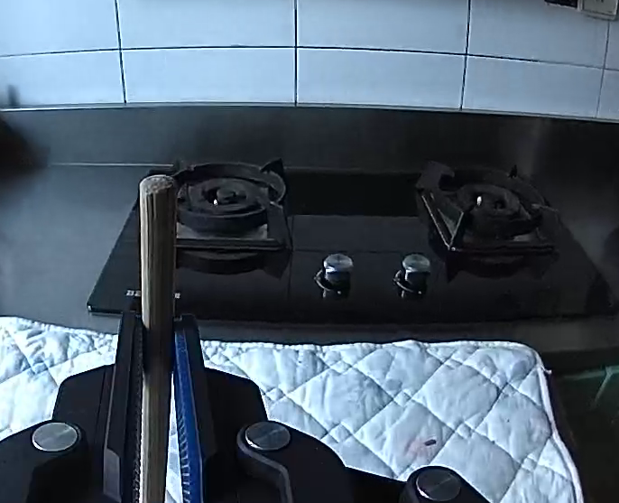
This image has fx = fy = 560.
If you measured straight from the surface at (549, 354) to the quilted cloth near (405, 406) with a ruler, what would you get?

roughly 0.242 m

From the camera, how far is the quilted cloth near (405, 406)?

roughly 0.539 m

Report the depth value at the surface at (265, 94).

roughly 1.009 m

